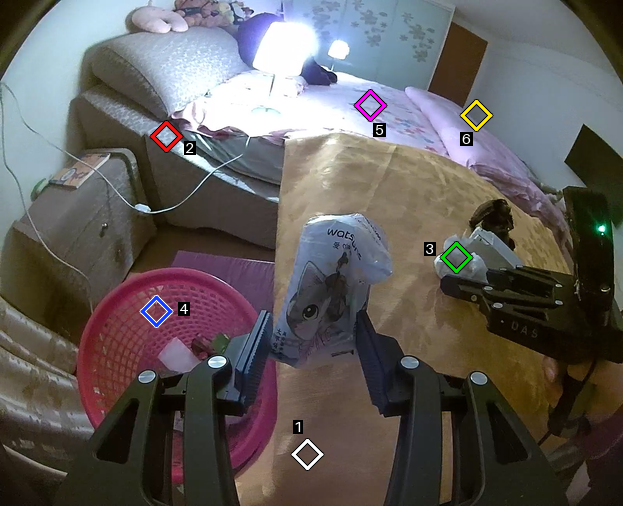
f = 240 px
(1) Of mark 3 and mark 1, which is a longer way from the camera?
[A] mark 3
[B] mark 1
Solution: [A]
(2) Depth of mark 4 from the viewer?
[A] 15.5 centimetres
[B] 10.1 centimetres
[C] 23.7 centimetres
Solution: [C]
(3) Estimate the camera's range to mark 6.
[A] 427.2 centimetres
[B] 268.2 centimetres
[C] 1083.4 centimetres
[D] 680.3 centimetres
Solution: [B]
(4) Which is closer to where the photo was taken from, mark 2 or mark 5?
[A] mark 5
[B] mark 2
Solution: [B]
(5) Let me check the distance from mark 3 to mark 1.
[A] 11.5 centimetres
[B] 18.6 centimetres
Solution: [B]
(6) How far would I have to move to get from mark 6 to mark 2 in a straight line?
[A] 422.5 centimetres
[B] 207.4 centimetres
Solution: [A]
